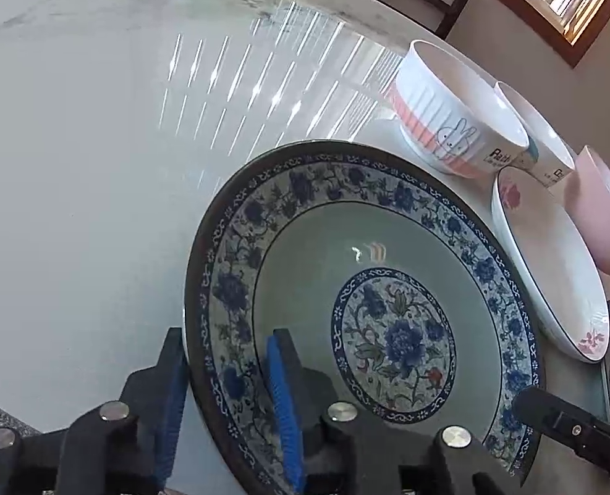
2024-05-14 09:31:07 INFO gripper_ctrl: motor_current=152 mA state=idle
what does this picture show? A wrist or gripper camera view of a dark-rimmed floral plate on a shiny light table, with several bowls and dishes beside it.
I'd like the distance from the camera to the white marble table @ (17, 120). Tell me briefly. It's about 5.5 inches away.
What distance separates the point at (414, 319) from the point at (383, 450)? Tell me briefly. Straight line: 4.5 inches.
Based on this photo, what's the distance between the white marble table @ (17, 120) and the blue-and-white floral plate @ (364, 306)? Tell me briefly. I get 7.5 inches.
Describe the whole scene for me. A large plate with a blue floral border and a round floral center sits on a glossy pale tabletop, with dark gripper fingers at the bottom of the frame. To the right are some light-colored bowls and a white dish with pink flowers. Bright streaks of light reflect off the table surface.
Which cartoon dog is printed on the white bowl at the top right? It's a rabbit, not a dog.
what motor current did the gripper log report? 152 mA
